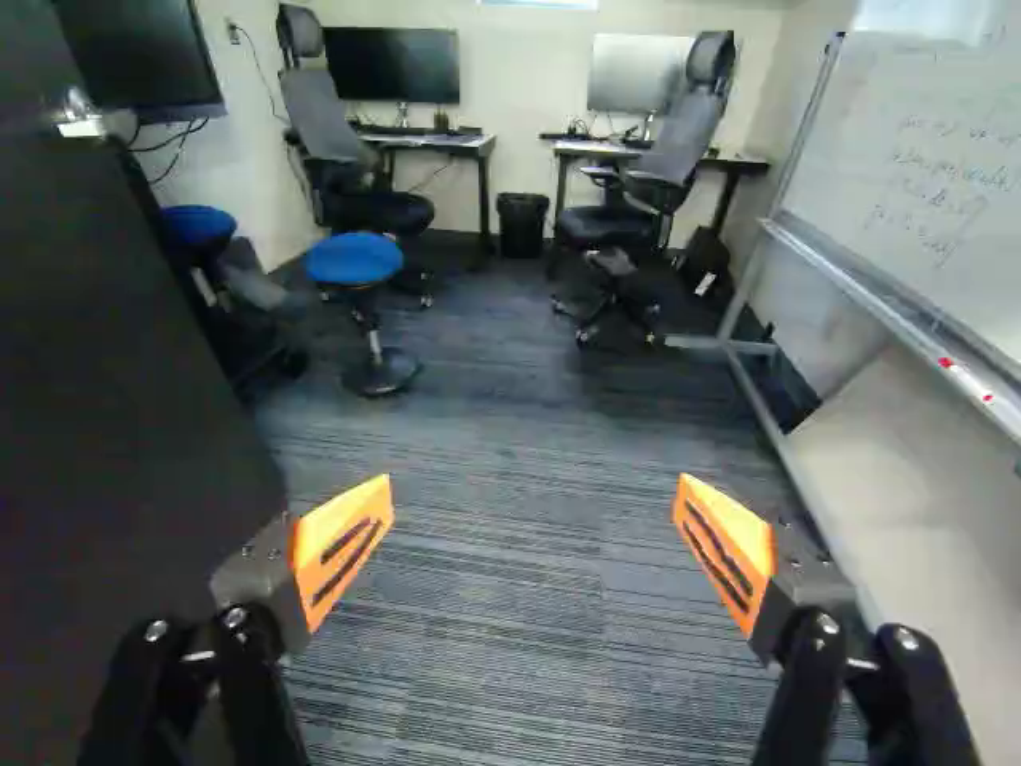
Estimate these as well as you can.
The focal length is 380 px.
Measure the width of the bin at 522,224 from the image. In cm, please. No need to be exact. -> 32
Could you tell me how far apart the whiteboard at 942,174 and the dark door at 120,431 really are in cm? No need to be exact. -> 167
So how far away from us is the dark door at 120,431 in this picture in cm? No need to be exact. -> 56
